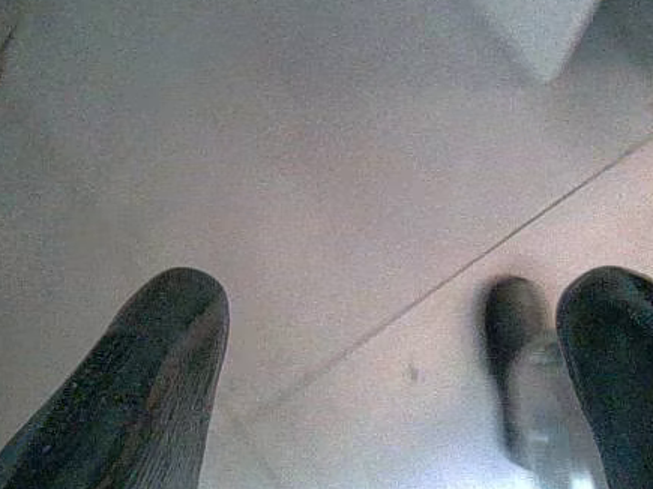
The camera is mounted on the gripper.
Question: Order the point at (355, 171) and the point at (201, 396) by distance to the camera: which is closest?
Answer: the point at (201, 396)

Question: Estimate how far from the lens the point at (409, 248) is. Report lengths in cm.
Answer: 64.1 cm

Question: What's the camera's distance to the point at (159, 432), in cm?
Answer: 6.9 cm

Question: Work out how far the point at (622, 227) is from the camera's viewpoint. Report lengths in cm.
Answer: 60.3 cm

